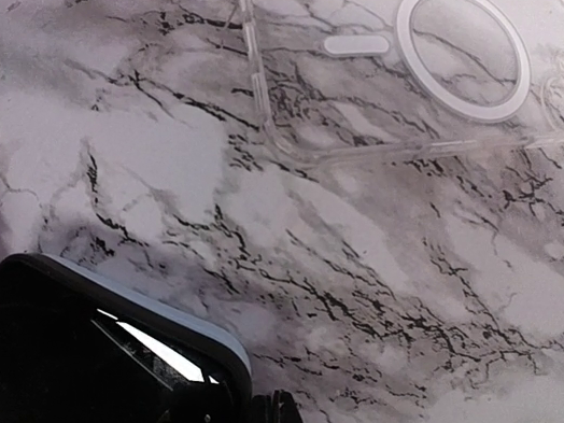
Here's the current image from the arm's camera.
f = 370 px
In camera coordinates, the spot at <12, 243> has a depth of 9.1 cm.
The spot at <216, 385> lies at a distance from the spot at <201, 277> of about 3.2 cm.
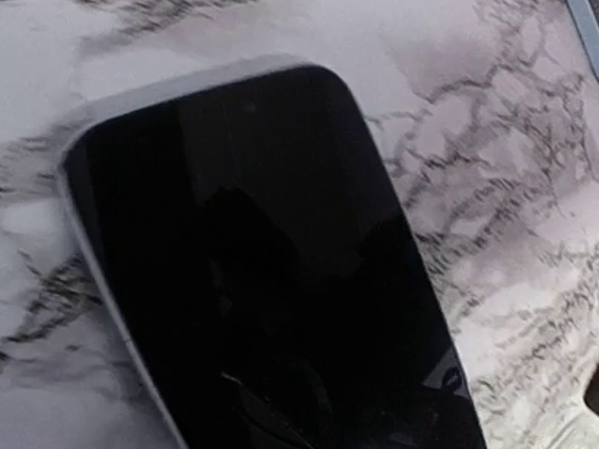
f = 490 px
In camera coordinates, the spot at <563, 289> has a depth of 16.5 cm.
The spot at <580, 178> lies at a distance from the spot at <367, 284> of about 13.2 cm.
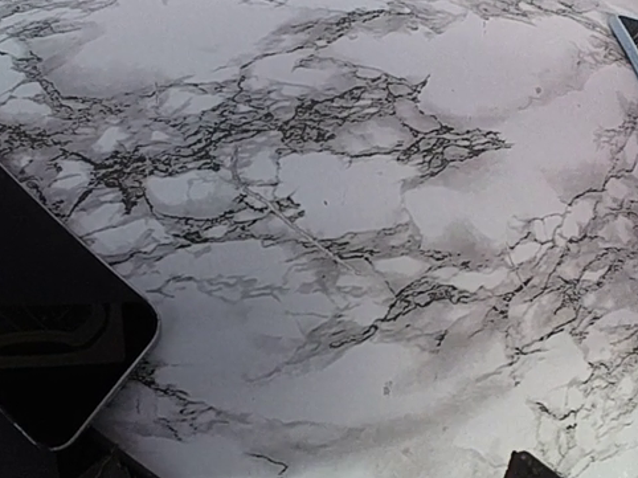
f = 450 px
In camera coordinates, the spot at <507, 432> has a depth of 17.4 cm.
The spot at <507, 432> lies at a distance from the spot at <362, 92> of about 17.6 cm.
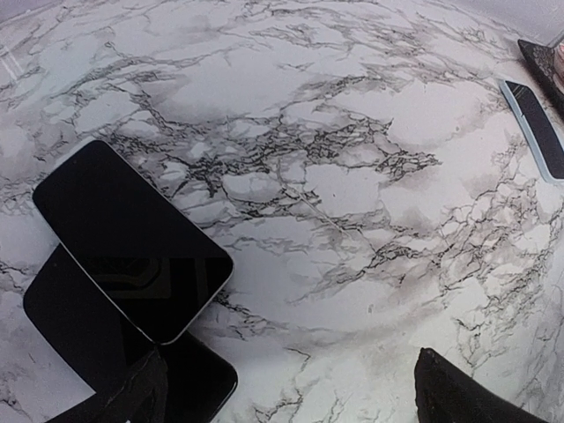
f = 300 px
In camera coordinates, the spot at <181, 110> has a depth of 21.5 cm.
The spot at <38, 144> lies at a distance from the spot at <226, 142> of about 17.0 cm.
